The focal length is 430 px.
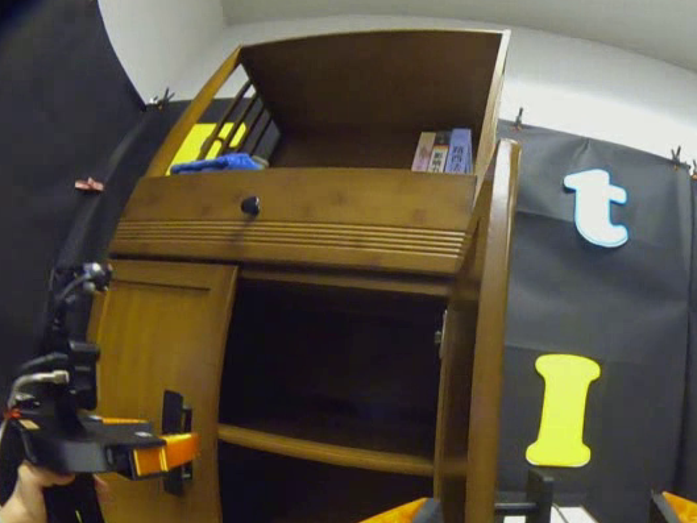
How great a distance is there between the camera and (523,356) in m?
0.974

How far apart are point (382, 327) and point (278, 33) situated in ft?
6.973

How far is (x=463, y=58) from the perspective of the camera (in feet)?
2.496

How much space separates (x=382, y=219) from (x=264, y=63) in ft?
2.200

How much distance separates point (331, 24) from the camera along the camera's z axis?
2094 millimetres

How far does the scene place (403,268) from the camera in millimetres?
474

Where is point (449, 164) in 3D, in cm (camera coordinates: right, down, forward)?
(18.9, -22.2, 81.4)

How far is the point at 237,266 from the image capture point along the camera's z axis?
0.544m

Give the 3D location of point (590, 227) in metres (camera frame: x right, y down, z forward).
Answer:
(0.664, -0.124, 1.040)

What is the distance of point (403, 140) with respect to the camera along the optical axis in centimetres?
102.9

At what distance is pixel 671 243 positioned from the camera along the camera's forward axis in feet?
3.253

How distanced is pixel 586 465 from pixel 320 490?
687mm

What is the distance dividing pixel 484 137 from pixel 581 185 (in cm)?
72.9

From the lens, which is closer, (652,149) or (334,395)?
(334,395)

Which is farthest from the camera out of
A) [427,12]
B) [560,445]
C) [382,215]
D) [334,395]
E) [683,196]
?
[427,12]

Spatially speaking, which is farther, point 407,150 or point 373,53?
point 407,150

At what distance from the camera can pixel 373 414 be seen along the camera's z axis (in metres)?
0.755

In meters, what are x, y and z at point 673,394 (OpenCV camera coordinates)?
(0.851, 0.411, 0.835)

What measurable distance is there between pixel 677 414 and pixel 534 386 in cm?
43.9

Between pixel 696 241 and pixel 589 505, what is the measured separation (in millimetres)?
973

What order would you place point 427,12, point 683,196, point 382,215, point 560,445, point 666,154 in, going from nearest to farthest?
point 382,215
point 560,445
point 683,196
point 666,154
point 427,12

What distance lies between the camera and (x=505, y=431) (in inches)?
36.67

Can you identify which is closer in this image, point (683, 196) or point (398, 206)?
point (398, 206)
